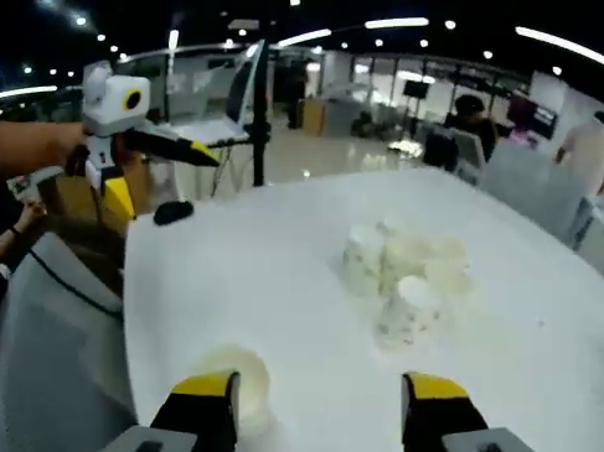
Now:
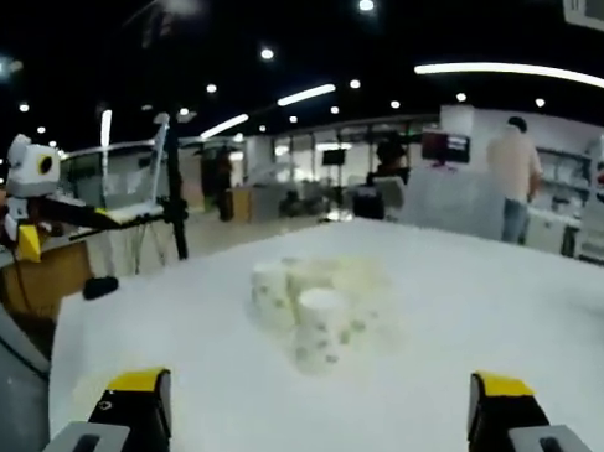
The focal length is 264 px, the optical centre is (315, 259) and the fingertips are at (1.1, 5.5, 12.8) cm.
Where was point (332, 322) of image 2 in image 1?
[421, 315]
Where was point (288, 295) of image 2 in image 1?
[380, 268]
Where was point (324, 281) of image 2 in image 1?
[418, 267]
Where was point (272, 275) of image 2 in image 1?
[368, 247]
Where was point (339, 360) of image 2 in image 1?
[414, 343]
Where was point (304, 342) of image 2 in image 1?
[389, 322]
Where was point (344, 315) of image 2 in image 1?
[431, 310]
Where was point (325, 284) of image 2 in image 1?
[419, 271]
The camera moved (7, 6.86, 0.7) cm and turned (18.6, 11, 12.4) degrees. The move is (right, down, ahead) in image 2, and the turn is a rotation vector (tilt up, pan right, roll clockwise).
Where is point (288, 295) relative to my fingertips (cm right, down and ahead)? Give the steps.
Same point in image 1: (380, 268)
Lens distortion: small
Without the rotation = (380, 268) rotated by (-18.6, -11, -12.4) degrees = (340, 346)
Shift in x = 340 − 288 = 52 px
Pixels from centre = 340 − 315 = 25 px
Depth = (focal length × move right − pixels from centre × move ahead) ÷ shift = (264 × 7 − 25 × 0.7) ÷ 52 = (1848 − 17.5) ÷ 52 = 1830.5 ÷ 52 = 35.2 cm
Right of the camera = (x − centre x) × depth ÷ focal length = (288 − 315) × 35.2 ÷ 264 = -3.6 cm
Down from the camera = (y − centre y) × depth ÷ focal length = (295 − 259) × 35.2 ÷ 264 = 4.8 cm
From the fingertips = (right, down, depth) − fingertips = (-3.6, 4.8, 35.2) − (1.1, 5.5, 12.8) = (-4.7, -0.7, 22.4) cm
Between the fingers? no
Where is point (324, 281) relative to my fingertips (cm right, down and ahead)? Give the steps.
Same point in image 1: (418, 267)
Lens distortion: small
Without the rotation = (418, 267) rotated by (-18.6, -11, -12.4) degrees = (375, 336)
Shift in y = 336 − 281 = 55 px
Pixels from centre = 336 − 259 = 77 px
Depth = (focal length × move down − pixels from centre × move ahead) ÷ shift = (264 × 6.86 − 77 × 0.7) ÷ 55 = (1811.04 − 53.9) ÷ 55 = 1757.14 ÷ 55 = 31.9 cm
Right of the camera = (x − centre x) × depth ÷ focal length = (324 − 315) × 31.9 ÷ 264 = 1.1 cm
Down from the camera = (y − centre y) × depth ÷ focal length = (281 − 259) × 31.9 ÷ 264 = 2.7 cm
From the fingertips = (right, down, depth) − fingertips = (1.1, 2.7, 31.9) − (1.1, 5.5, 12.8) = (0.0, -2.8, 19.1) cm
Between the fingers? no
